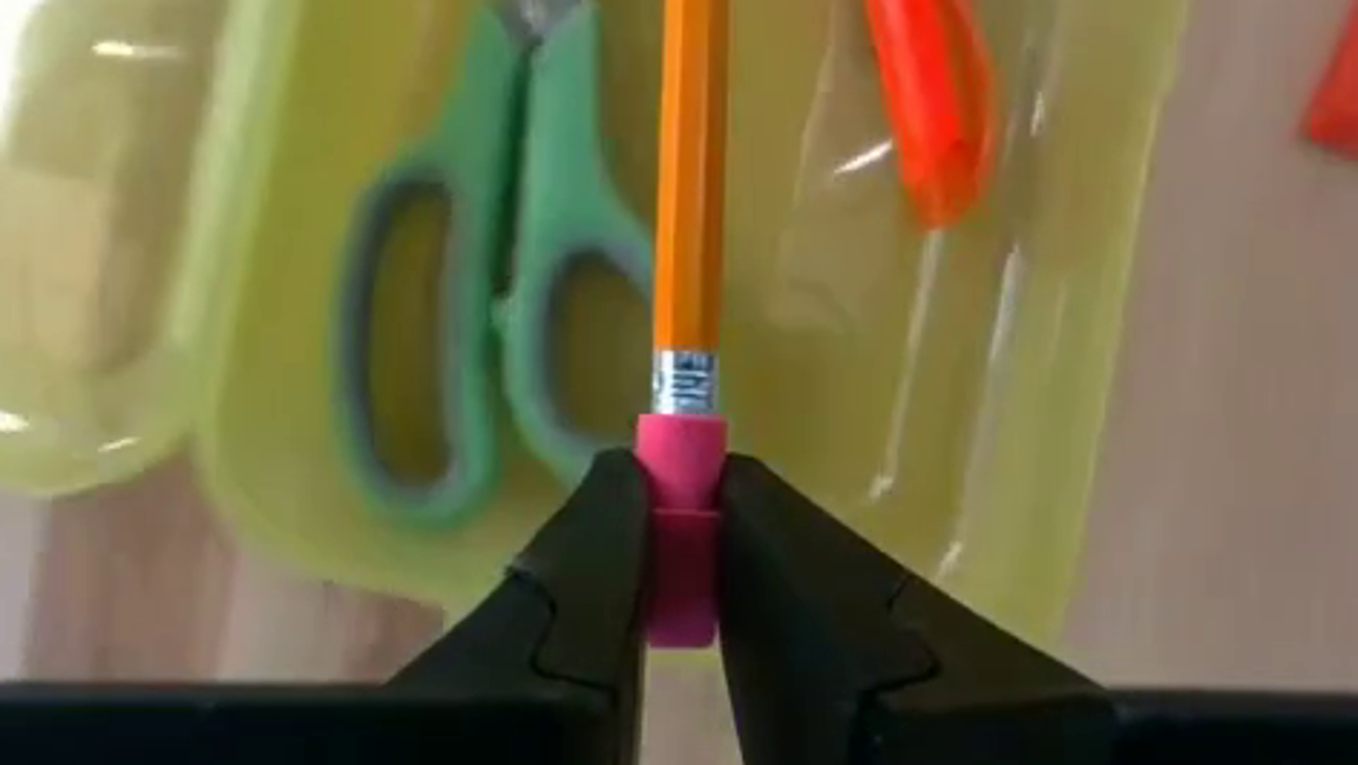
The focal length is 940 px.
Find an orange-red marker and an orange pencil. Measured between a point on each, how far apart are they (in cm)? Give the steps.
Orange-red marker: at (907, 15), depth ≈ 16.4 cm
Orange pencil: at (689, 90), depth ≈ 10.2 cm
Difference in the image plane ≈ 5.3 cm
Depth difference = 16.4 − 10.2 = 6.2 cm
Total distance = √(difference in the image plane² + depth difference²) = √(5.3² + 6.2²) = 8.2 cm
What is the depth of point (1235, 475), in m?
0.17
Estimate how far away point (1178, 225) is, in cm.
17.2
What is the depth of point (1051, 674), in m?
0.06
